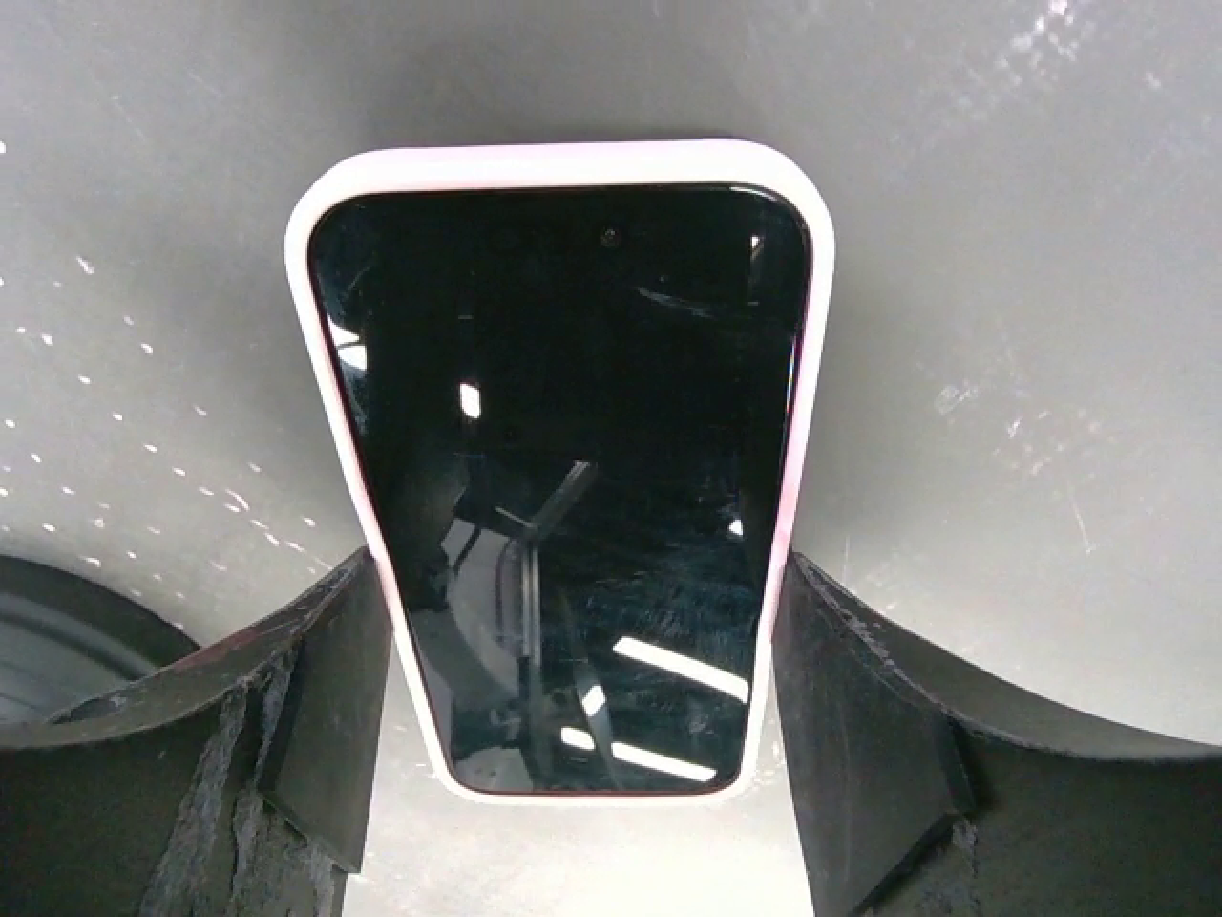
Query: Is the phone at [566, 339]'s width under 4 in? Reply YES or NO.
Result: YES
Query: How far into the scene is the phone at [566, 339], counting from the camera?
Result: 4.4 in
